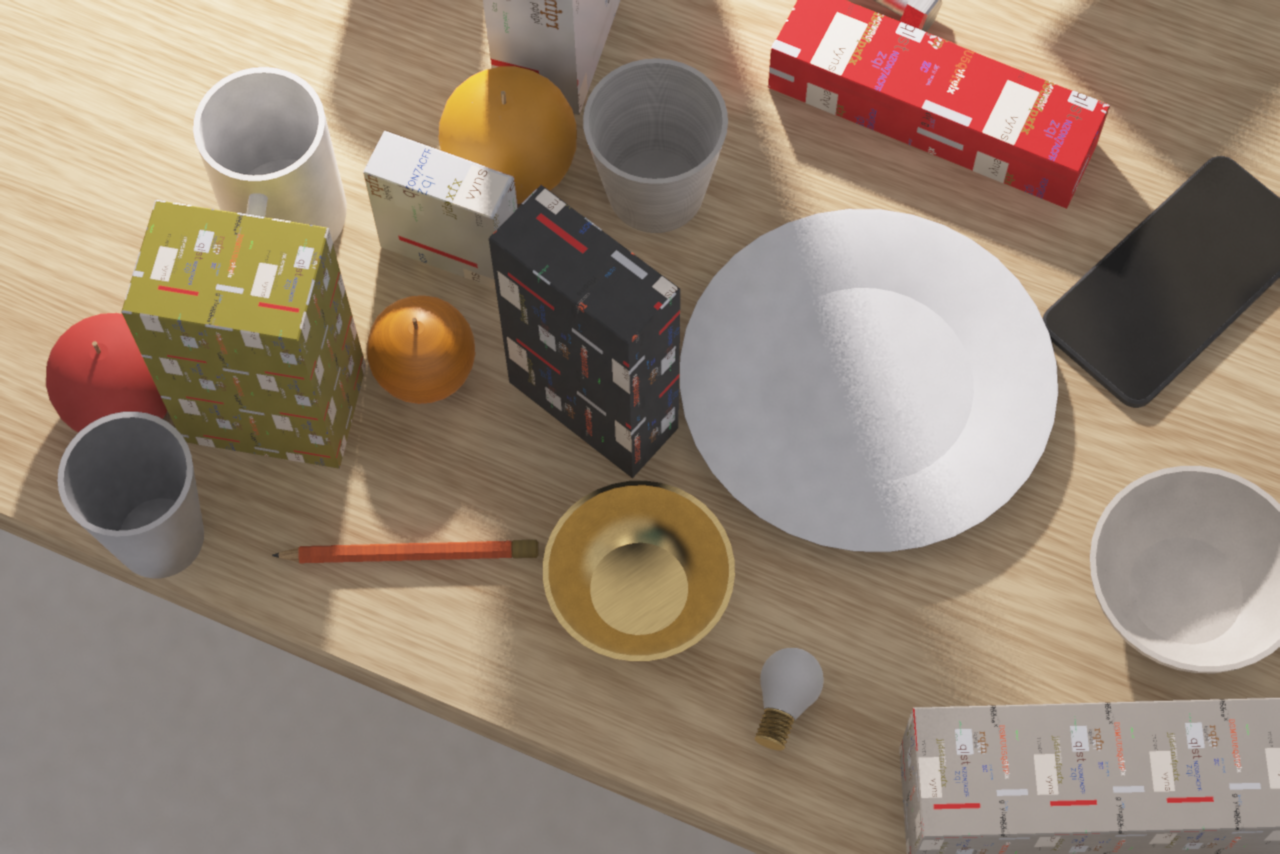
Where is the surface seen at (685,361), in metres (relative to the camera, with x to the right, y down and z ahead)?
(0.025, -0.036, 1.309)

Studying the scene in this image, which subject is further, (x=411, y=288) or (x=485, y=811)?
(x=485, y=811)

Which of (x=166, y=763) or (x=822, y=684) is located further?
(x=166, y=763)

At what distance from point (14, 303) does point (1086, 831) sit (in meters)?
0.66

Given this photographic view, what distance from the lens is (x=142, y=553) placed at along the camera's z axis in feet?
4.02

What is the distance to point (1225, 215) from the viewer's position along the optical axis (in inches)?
53.17

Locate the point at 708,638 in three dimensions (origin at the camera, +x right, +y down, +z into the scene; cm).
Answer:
(3.7, 11.3, 126.0)

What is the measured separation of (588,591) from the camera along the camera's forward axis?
1266 millimetres

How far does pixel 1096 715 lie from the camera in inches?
45.84

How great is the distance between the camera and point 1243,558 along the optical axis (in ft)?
4.16

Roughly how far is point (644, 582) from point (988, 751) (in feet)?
0.71

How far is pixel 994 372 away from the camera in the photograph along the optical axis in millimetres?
1312

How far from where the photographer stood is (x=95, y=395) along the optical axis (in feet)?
4.12

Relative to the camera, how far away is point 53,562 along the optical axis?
2.05m

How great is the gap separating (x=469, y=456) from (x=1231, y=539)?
0.42m

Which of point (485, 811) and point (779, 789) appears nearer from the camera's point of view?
point (779, 789)

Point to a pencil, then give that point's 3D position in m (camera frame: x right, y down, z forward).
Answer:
[412,551], at (-0.123, 0.067, 1.272)

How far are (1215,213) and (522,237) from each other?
0.43 meters

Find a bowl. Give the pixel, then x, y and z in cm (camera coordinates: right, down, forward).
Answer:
[1191, 568], at (29.7, 7.6, 126.9)
